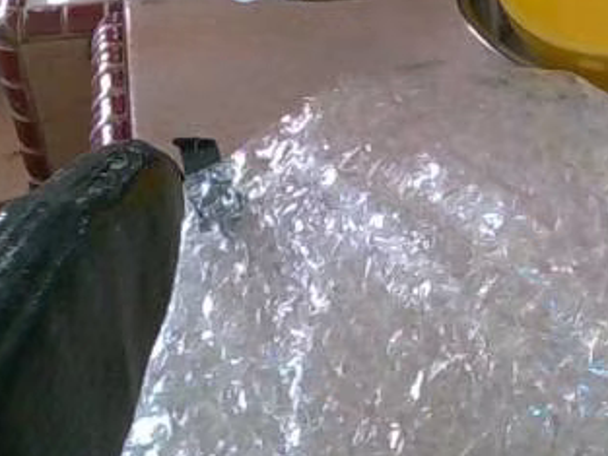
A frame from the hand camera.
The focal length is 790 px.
Depth of pixel (88, 65) from the viewer? -> ~39.0cm
Order pixel (12, 344) and pixel (416, 158) by distance to the camera: which is closest? -> Pixel (12, 344)
So how far away from us is pixel (484, 288) in this picture? -> ~18.6cm
Tell me the distance between the camera and pixel (311, 134). -> ~22.5cm
How far is pixel (311, 134) from pixel (484, 288)? -> ~7.0cm
